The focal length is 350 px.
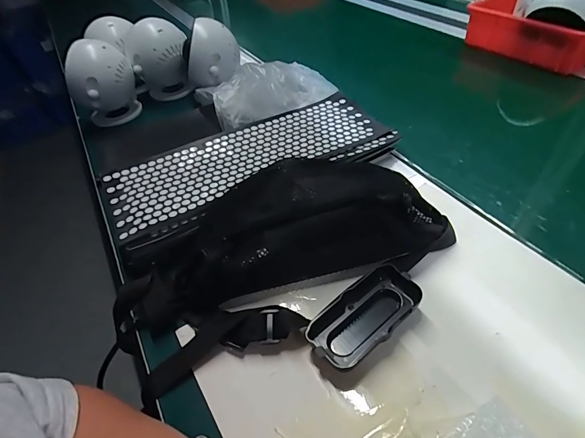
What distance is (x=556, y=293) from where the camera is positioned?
326 millimetres

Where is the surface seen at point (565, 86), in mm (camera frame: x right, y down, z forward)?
(527, -256, 660)

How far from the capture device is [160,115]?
2.136 feet

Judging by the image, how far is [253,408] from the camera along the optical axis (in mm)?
296

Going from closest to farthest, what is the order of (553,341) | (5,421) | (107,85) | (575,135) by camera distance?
(5,421), (553,341), (107,85), (575,135)

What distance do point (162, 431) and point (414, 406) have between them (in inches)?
7.79

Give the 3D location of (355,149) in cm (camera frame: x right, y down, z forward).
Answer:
(8.3, -9.1, 45.5)

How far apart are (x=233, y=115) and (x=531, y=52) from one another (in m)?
0.554

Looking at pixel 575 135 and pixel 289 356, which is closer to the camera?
pixel 289 356

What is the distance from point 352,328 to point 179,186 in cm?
27.0

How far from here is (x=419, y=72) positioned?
1.054 meters

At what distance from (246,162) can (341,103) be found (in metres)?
0.187

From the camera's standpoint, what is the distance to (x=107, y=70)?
592 mm

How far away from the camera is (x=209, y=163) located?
465mm

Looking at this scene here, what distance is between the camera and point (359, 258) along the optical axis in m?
0.357

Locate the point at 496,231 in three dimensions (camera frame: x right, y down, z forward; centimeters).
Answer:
(23.2, 1.4, 38.7)

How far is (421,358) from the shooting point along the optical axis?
29.6cm

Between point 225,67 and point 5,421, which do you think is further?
point 225,67

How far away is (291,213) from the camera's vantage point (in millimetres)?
332

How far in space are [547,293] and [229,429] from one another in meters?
0.319

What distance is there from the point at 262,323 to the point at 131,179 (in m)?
0.268

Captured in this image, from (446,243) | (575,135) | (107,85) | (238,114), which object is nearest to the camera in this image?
(446,243)

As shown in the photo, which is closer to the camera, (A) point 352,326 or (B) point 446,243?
(A) point 352,326
